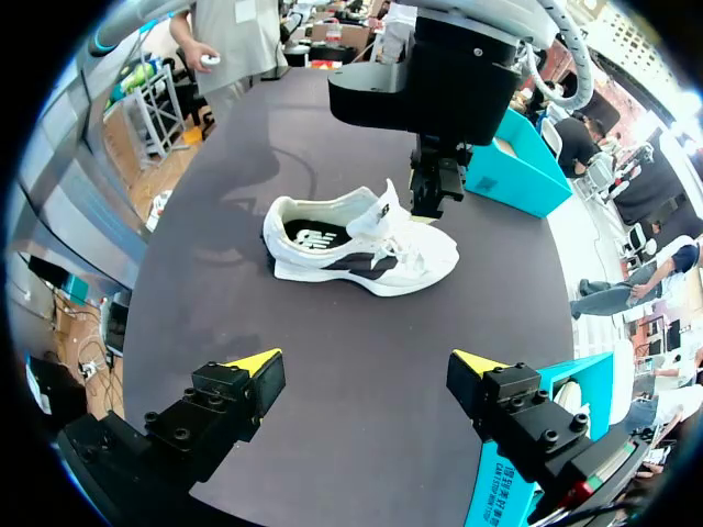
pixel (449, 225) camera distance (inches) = 16.9
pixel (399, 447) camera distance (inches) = 10.4
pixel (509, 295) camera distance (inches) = 15.7
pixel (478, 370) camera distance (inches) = 3.1
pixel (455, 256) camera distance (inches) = 13.4
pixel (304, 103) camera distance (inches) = 20.1
